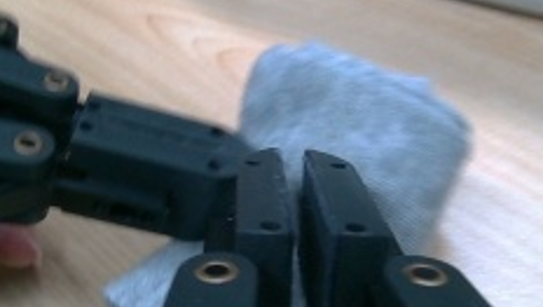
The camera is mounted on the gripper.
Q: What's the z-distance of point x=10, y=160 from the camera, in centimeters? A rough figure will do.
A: Roughly 9 cm.
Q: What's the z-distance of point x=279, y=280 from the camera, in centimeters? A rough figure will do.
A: Around 7 cm.
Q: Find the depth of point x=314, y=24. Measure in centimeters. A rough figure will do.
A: The camera is 19 cm from point x=314, y=24.
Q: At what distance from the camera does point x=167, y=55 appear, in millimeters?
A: It's roughly 198 mm from the lens.
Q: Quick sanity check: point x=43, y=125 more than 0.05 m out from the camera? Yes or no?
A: Yes
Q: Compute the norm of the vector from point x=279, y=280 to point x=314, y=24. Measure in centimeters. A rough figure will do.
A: Somewhere around 14 cm.
